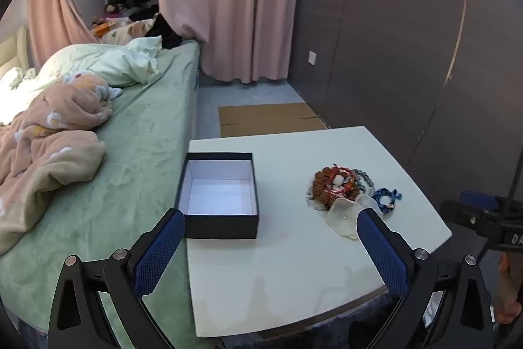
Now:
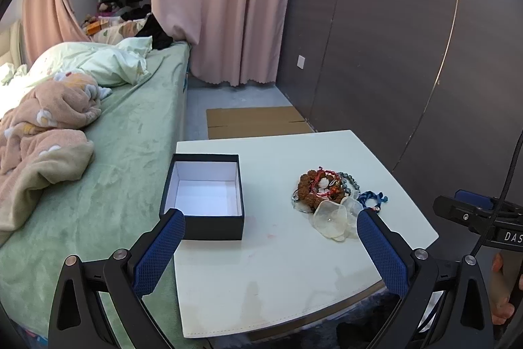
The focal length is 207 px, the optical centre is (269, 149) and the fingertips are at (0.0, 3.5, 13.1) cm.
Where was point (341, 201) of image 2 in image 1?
[356, 198]
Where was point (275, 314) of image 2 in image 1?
[286, 312]
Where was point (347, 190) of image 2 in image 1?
[361, 187]
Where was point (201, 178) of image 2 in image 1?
[215, 176]
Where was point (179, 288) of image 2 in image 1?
[192, 287]
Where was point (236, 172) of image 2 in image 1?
[250, 170]
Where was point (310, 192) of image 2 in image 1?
[324, 189]
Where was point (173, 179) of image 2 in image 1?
[186, 178]
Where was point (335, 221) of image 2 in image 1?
[350, 218]
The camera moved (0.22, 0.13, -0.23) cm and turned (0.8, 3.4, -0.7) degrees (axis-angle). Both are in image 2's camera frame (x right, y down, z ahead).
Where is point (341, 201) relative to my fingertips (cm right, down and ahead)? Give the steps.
In image 1: (356, 198)
Lens distortion: small
Corrected for the turn = (356, 198) rotated by (-0.8, -3.4, 0.7) degrees = (342, 201)
Shift in x = 342 - 341 = 1 px, too small to triangulate
Depth ≈ 29.9 cm
Right of the camera ≈ 11.2 cm
Down from the camera ≈ 8.1 cm
From the fingertips = (right, down, depth) - fingertips = (11.2, 8.1, 29.9) - (0.0, 3.5, 13.1) = (11.2, 4.6, 16.8) cm
Between the fingers? no
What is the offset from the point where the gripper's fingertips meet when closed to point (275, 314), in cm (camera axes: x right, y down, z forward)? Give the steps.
In image 1: (286, 312)
Lens distortion: too large to triangulate
Depth ≈ 18.1 cm
Right of the camera ≈ 0.7 cm
Down from the camera ≈ 18.9 cm
From the fingertips = (right, down, depth) - fingertips = (0.7, 18.9, 18.1) - (0.0, 3.5, 13.1) = (0.7, 15.4, 5.0) cm
Between the fingers? no
